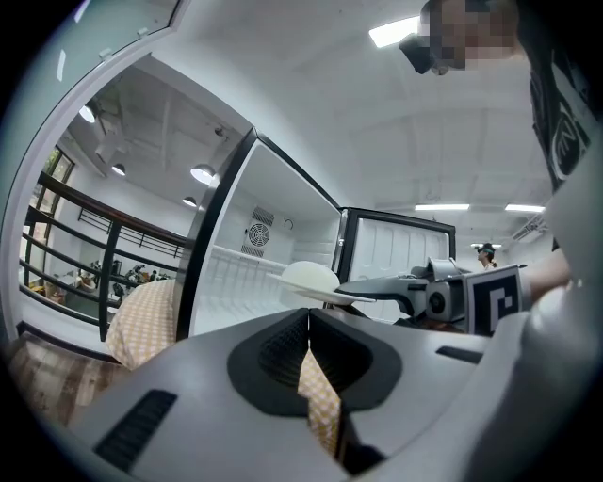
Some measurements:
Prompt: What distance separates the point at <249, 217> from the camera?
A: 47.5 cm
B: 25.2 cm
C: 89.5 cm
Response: A

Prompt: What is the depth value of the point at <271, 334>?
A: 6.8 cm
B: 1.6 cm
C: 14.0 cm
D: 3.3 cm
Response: A

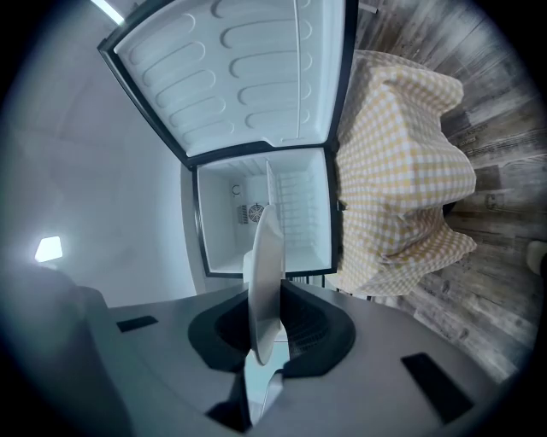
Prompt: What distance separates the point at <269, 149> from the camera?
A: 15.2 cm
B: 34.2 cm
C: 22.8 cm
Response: B

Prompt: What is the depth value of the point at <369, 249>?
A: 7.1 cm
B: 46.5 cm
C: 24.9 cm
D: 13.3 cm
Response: C

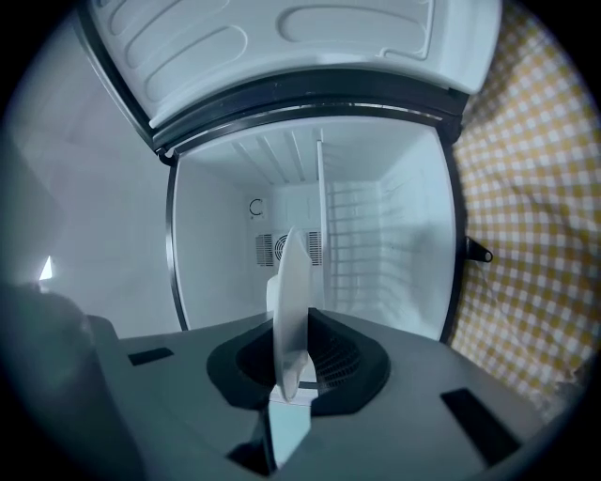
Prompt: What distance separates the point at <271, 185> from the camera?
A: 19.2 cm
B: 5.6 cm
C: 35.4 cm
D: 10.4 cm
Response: C

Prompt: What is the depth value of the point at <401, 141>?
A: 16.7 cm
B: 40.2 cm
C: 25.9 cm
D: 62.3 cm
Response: A

